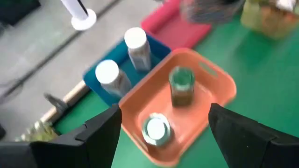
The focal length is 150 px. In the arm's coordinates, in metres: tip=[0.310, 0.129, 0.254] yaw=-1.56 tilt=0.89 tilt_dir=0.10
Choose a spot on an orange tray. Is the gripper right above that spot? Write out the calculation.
Orange tray: at (219, 88)
Where the gripper would land: (168, 152)
Error right in the image ≈ 0.115 m
Error up in the image ≈ 0.119 m
Image right, in the arm's axes = (cos(yaw), sin(yaw)) = (cos(-1.56), sin(-1.56)) = (0.011, -1.000)
Image up, in the arm's axes = (-sin(yaw), cos(yaw)) = (1.000, 0.011)
Move = error right * image right + error up * image up = 0.115 * (0.011, -1.000) + 0.119 * (1.000, 0.011) = (0.120, -0.114) m
New position = tip + move = (0.310, 0.129) + (0.120, -0.114) = (0.430, 0.015) m
Length of the move = sqrt(0.120^2 + (-0.114)^2) = 0.166 m
Lined up (within 0.02 m)? 0.166 >= 0.02, so no
